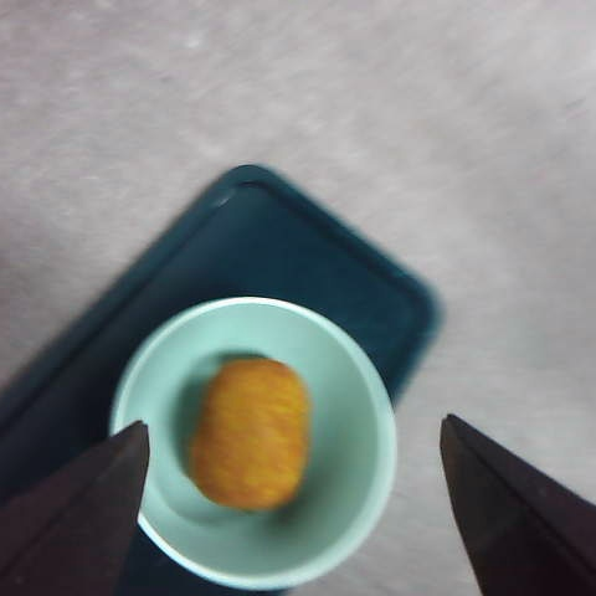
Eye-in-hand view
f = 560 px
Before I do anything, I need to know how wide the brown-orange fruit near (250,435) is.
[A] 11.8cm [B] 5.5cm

B

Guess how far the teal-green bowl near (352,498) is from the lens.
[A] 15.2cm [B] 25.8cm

B

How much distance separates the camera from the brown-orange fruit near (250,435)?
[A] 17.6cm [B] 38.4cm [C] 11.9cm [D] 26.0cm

D

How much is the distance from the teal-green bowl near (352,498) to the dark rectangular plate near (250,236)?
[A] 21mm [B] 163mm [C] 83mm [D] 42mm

B

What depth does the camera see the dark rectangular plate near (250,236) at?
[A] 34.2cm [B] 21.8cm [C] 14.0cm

A

